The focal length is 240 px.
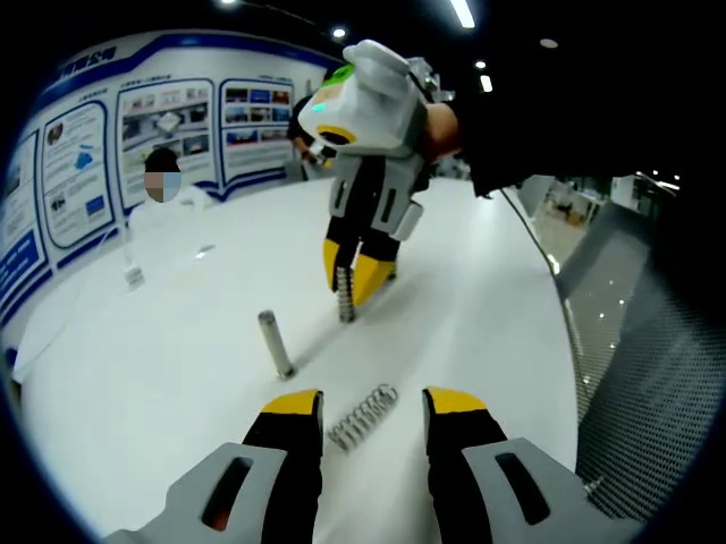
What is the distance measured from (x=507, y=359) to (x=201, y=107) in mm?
2423

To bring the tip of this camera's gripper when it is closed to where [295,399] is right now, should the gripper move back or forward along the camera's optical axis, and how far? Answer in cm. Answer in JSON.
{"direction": "back", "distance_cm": 2.5}

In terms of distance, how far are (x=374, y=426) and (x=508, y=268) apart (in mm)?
306

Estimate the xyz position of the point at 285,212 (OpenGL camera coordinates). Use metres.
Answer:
(-0.233, 0.186, -0.628)

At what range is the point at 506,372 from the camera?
16.4 centimetres

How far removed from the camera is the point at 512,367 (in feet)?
0.548

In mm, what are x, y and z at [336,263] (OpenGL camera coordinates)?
(-28, 13, -208)

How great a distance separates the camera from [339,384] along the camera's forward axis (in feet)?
0.537

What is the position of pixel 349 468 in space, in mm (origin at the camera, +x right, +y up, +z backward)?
(-11, -110, -107)

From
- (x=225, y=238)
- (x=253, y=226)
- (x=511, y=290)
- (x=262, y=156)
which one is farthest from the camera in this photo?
(x=262, y=156)

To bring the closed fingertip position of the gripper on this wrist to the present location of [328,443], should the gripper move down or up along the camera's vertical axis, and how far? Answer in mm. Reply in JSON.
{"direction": "down", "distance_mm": 43}

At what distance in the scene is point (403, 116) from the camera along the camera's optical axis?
0.124 meters

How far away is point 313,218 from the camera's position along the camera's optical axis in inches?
21.95

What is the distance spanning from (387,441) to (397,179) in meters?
0.177

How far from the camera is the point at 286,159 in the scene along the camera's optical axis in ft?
7.440

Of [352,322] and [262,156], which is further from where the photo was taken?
[262,156]

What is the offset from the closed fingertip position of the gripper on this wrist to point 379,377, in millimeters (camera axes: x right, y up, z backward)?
(5, -16, -54)

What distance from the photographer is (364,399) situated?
15.2cm

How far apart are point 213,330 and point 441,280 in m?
0.271

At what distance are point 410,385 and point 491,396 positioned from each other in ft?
0.209

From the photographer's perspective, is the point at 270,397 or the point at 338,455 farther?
the point at 270,397

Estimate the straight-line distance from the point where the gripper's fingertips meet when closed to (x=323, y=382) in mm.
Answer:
64

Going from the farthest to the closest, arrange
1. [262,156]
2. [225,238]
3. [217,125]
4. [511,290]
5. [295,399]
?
[262,156], [217,125], [225,238], [511,290], [295,399]

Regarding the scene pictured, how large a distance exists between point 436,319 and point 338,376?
112 mm

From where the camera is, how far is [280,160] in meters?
2.211

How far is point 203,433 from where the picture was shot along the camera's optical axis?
0.112m
